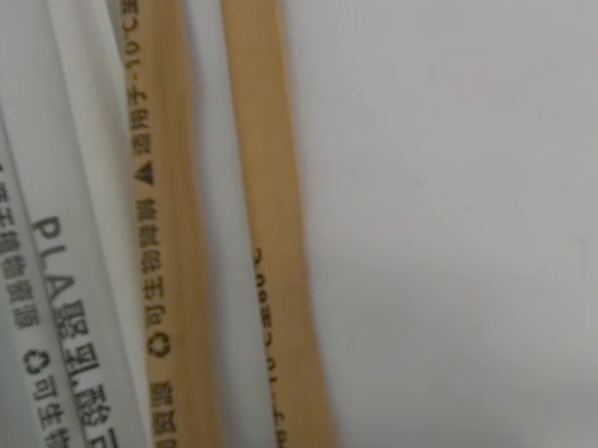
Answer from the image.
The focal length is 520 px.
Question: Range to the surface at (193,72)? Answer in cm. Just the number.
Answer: 11.6

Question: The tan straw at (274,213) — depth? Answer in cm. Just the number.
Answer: 10.6

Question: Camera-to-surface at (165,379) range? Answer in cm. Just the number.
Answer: 9.8

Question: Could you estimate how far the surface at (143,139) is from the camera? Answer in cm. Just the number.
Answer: 10.9

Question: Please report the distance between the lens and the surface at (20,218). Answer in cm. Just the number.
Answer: 11.4

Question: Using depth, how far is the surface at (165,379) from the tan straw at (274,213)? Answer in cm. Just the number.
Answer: 3.4

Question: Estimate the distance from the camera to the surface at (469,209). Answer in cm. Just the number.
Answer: 10.2

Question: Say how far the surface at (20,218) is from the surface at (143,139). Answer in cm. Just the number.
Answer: 2.7

